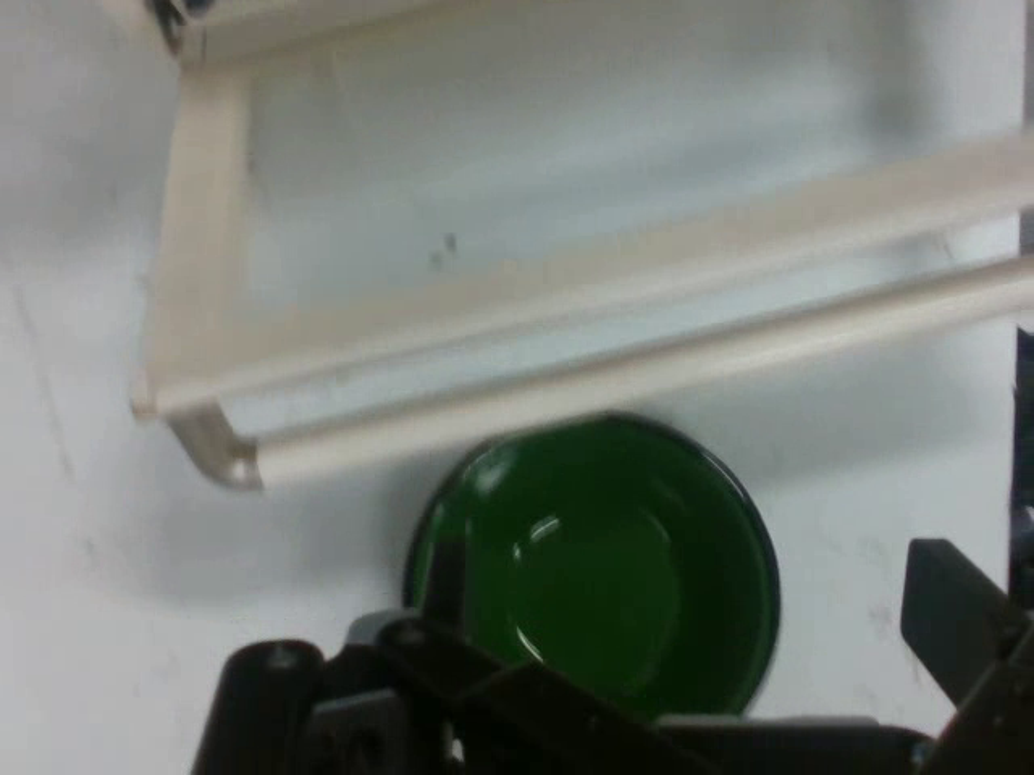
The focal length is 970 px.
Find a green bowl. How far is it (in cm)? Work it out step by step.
Pixel: (619, 565)
Opposite edges: (443, 485), (777, 626)
Apparent size = √((777 - 443)² + (626 - 485)²) = 363 px
Real size ≈ 16.2 cm
Depth = focal length × real size / apparent size = 970 × 16.2 / 363 = 43.3 cm
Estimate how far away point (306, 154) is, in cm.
51.5
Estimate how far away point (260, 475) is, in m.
0.36
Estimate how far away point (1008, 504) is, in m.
0.47
